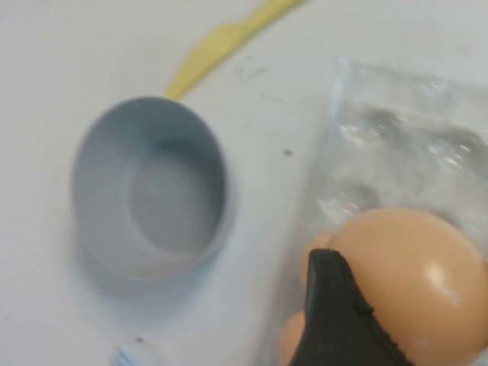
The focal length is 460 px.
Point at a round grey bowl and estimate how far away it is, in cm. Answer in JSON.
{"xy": [153, 187], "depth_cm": 35.6}
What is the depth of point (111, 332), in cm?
35.8
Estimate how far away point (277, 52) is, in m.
0.33
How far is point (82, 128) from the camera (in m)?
0.39
